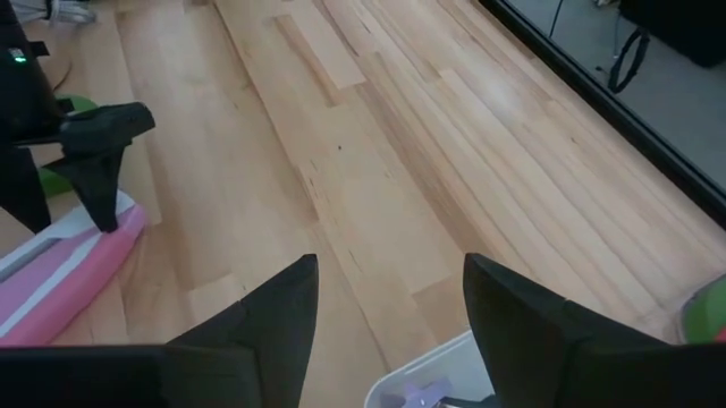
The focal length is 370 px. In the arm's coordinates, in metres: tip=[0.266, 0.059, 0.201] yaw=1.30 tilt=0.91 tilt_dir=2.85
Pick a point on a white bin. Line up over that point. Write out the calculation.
White bin: at (452, 362)
Going straight down, the gripper lands at: (364, 371)
Offset right in the image ~ 0.059 m
Offset up in the image ~ 0.001 m
Image right, in the arm's axes = (cos(yaw), sin(yaw)) = (cos(1.30), sin(1.30)) = (0.267, 0.964)
Image up, in the arm's axes = (-sin(yaw), cos(yaw)) = (-0.964, 0.267)
Move = offset right * image right + offset up * image up = 0.059 * (0.267, 0.964) + 0.001 * (-0.964, 0.267) = (0.015, 0.057) m
Target = tip + move = (0.266, 0.059) + (0.015, 0.057) = (0.281, 0.116) m
Distance to move = sqrt(0.015**2 + 0.057**2) = 0.059 m
Lined up before the move (within 0.02 m)? 0.059 >= 0.02, so no
